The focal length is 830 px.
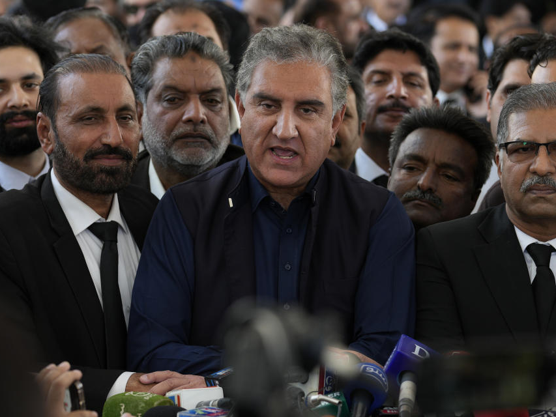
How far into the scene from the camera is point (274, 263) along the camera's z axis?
3102mm

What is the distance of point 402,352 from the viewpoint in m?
2.43

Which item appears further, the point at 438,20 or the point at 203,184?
the point at 438,20

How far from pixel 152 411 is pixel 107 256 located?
40.8 inches

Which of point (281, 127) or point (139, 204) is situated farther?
point (139, 204)

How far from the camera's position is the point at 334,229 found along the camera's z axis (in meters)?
3.16

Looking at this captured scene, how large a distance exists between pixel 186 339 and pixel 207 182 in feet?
2.05

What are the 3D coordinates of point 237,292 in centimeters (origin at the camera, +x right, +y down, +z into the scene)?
(-15, 31, 304)

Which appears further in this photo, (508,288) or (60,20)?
(60,20)

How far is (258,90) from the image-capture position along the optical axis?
3.05 meters

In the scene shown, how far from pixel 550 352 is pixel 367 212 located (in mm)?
1499

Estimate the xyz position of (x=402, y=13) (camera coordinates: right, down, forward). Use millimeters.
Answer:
(1491, -2337, 9960)

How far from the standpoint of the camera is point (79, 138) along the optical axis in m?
3.37

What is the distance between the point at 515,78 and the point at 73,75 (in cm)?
251

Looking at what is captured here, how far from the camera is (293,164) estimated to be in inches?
121

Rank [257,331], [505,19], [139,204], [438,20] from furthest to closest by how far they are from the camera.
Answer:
[505,19] > [438,20] > [139,204] > [257,331]

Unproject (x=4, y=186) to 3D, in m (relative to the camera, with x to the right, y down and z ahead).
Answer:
(-1.42, -0.11, 4.34)

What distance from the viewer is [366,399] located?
2265 millimetres

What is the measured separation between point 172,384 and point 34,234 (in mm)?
816

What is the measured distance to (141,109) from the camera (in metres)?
4.57

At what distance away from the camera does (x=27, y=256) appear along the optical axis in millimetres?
3077

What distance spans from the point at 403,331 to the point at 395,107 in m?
2.42

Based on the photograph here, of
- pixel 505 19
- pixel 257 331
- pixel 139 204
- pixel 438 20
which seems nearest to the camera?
pixel 257 331
